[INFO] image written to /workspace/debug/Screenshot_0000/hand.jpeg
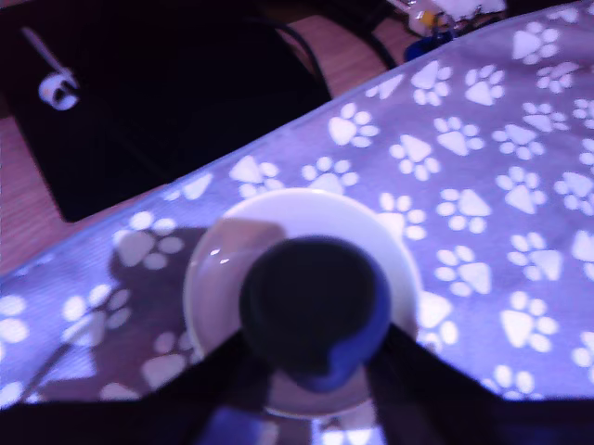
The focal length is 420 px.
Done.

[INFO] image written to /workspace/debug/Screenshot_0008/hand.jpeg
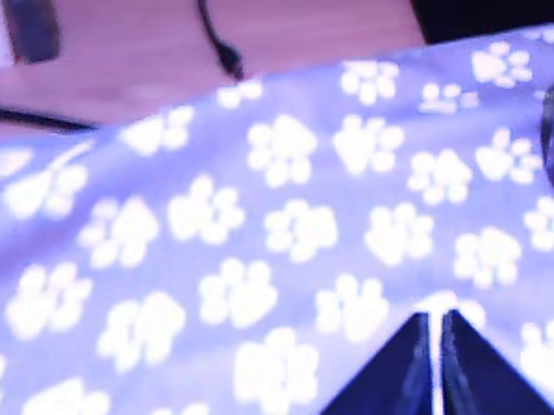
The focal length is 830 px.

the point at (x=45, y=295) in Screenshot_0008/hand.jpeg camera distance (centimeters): 35.8
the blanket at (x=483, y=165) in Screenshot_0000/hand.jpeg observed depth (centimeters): 27.6
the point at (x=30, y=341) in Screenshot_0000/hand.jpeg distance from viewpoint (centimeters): 18.6
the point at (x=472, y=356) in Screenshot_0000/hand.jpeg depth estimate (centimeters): 21.7
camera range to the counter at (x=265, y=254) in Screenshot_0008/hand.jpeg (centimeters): 36.7
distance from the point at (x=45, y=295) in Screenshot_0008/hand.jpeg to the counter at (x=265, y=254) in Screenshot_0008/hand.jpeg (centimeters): 8.9
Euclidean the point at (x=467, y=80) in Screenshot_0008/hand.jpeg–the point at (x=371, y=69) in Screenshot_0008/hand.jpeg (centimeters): 5.3
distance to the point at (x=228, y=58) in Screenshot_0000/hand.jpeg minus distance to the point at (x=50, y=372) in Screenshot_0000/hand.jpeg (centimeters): 9.9
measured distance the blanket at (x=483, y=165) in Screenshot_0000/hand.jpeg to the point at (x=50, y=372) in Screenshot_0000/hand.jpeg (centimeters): 26.8
